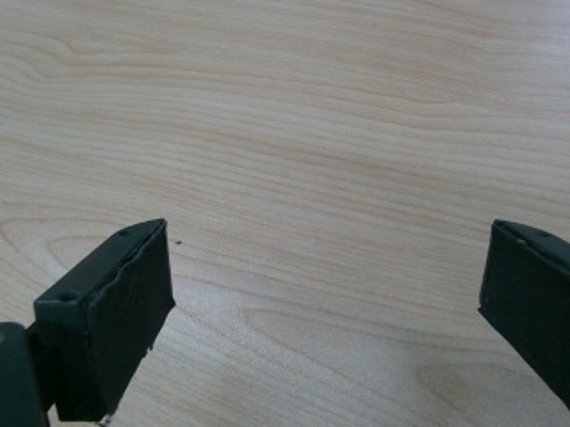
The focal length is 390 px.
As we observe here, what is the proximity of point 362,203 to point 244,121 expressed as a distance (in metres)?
0.07

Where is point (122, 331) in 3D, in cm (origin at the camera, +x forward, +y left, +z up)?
(7.4, 3.1, -2.2)

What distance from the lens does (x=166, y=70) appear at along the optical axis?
221mm

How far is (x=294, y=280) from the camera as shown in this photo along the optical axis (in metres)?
0.14

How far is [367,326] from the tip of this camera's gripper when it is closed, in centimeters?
3.8

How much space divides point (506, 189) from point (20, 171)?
0.22 meters

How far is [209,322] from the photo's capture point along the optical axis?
0.13 metres

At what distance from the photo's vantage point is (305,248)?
0.481 feet

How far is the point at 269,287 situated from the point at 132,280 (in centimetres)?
6.7

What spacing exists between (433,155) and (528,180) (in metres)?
0.04

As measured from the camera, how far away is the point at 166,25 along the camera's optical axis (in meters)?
0.25

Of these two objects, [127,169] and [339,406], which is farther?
[127,169]

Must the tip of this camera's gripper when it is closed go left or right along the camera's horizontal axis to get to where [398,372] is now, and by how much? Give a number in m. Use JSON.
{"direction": "right", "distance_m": 0.024}

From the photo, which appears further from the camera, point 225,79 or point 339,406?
point 225,79

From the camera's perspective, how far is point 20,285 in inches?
5.82

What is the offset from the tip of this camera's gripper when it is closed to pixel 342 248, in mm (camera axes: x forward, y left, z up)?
(33, -11, -7)

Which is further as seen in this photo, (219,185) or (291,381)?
(219,185)

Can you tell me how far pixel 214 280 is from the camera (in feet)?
0.47

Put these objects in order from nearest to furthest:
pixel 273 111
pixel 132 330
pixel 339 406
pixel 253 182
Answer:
pixel 132 330 → pixel 339 406 → pixel 253 182 → pixel 273 111

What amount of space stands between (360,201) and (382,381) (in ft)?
0.22

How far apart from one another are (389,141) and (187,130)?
9.6 cm

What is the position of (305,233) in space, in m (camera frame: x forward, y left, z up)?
(0.150, -0.008, -0.008)

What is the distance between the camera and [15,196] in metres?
0.17

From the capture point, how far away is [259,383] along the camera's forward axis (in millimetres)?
120

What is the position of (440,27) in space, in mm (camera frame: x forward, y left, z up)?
(221, -90, 108)

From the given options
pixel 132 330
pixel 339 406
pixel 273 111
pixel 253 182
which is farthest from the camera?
pixel 273 111

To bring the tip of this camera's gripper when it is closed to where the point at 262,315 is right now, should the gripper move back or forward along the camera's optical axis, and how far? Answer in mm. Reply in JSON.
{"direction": "forward", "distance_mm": 21}
